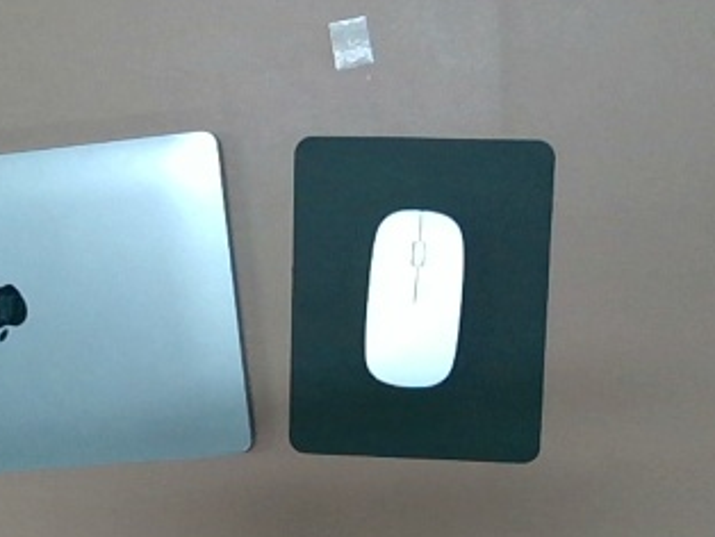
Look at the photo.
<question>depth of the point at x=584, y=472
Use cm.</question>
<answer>57.7 cm</answer>
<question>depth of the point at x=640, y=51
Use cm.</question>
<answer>55.1 cm</answer>
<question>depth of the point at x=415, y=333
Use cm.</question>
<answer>56.8 cm</answer>
